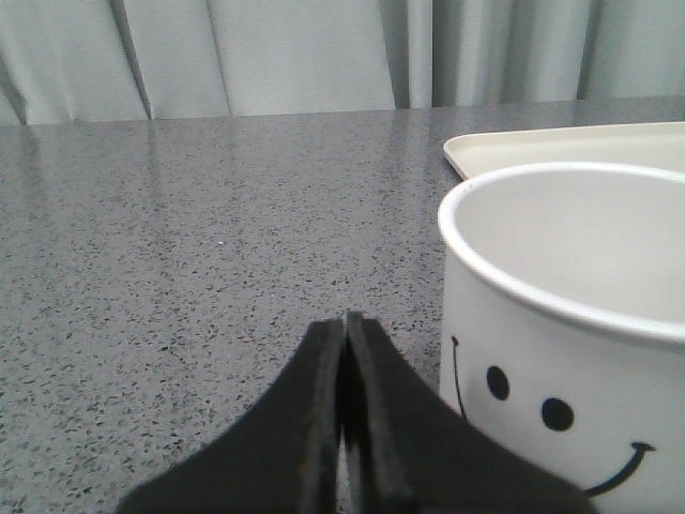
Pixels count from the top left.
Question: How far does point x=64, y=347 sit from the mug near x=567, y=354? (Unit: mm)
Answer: about 210 millimetres

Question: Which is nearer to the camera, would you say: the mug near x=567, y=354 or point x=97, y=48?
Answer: the mug near x=567, y=354

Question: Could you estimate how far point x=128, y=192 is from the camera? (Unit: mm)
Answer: about 392 millimetres

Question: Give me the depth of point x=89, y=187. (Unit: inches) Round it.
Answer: about 16 inches

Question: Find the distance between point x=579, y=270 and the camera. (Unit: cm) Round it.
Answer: about 19 centimetres

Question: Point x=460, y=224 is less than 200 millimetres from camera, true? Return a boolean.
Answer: true

